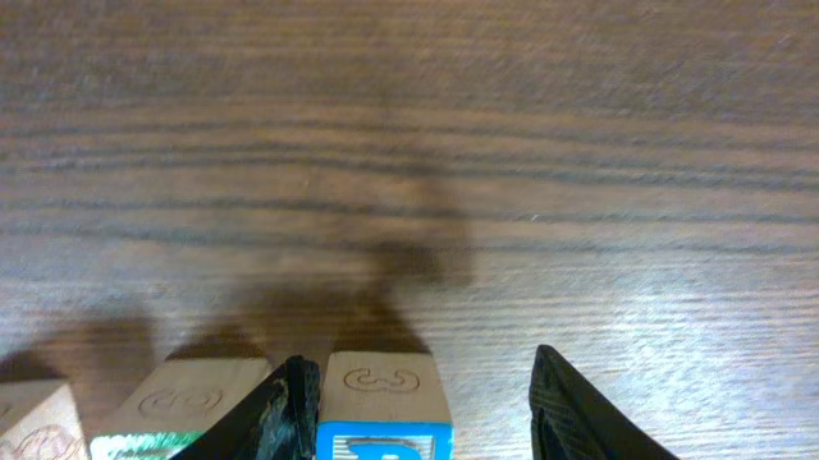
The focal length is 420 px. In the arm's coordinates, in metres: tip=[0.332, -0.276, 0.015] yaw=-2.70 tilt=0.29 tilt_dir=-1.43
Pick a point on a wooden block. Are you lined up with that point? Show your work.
Wooden block: at (41, 428)
Spot straight below the gripper: (399, 334)
Error right in the image ≈ -0.090 m
Error up in the image ≈ -0.018 m
Image right, in the arm's axes = (cos(yaw), sin(yaw)) = (cos(-2.70), sin(-2.70)) = (-0.904, -0.427)
Image up, in the arm's axes = (-sin(yaw), cos(yaw)) = (0.427, -0.904)
Move = error right * image right + error up * image up = -0.090 * (-0.904, -0.427) + (-0.018) * (0.427, -0.904) = (0.074, 0.055) m
Target = tip + move = (0.332, -0.276) + (0.074, 0.055) = (0.406, -0.221) m
Length of the move = sqrt(0.074^2 + 0.055^2) = 0.092 m
Lined up (within 0.02 m)? 0.092 >= 0.02, so no
